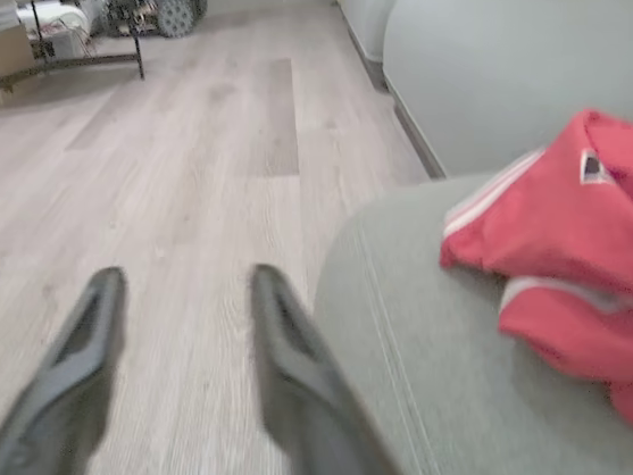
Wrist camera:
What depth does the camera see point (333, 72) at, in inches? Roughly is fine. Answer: 86 in
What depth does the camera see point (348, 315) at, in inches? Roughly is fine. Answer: 17 in
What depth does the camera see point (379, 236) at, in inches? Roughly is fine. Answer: 20 in
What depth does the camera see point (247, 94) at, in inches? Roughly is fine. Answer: 80 in
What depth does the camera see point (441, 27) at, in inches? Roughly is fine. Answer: 49 in
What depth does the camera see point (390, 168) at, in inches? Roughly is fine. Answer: 56 in
